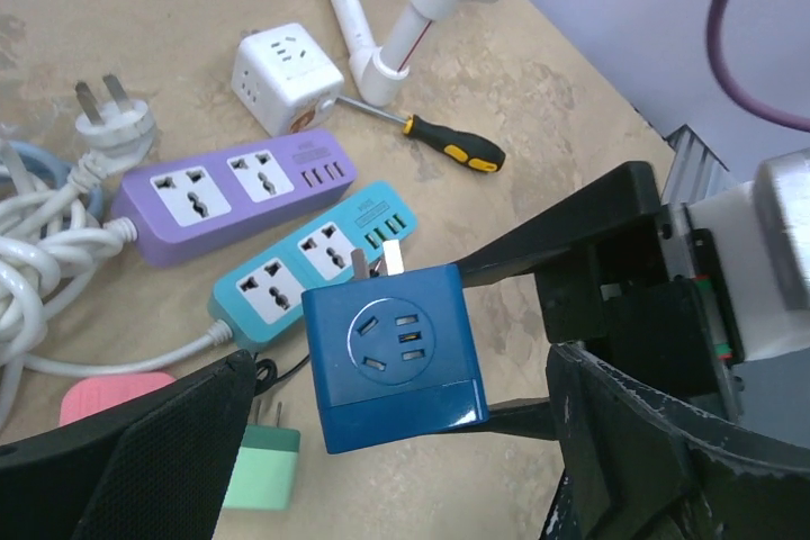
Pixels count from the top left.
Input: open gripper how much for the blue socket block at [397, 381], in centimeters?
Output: 5.7cm
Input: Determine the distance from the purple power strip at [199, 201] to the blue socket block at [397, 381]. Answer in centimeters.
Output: 18.5cm
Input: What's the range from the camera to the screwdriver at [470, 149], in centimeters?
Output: 44.8cm
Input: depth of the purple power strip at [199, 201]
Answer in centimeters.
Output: 28.0cm
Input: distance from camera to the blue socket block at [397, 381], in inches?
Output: 6.6in
